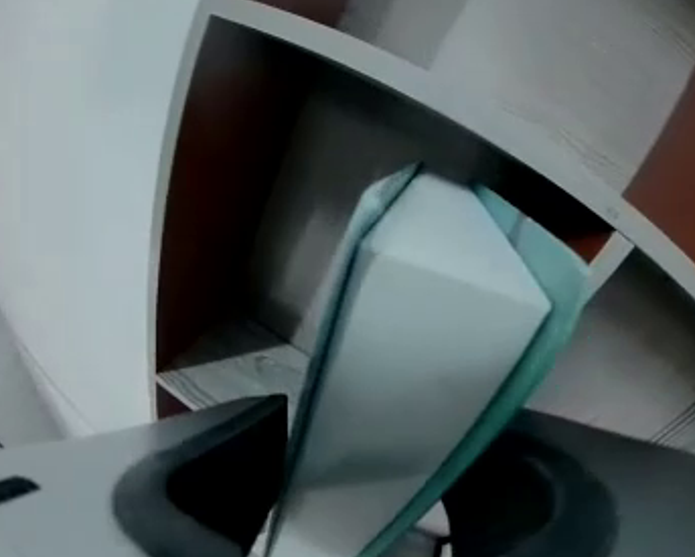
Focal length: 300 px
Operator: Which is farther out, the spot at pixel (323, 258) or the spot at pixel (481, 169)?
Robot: the spot at pixel (323, 258)
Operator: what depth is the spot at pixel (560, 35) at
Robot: around 15.0 cm
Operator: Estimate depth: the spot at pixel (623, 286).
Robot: around 21.8 cm
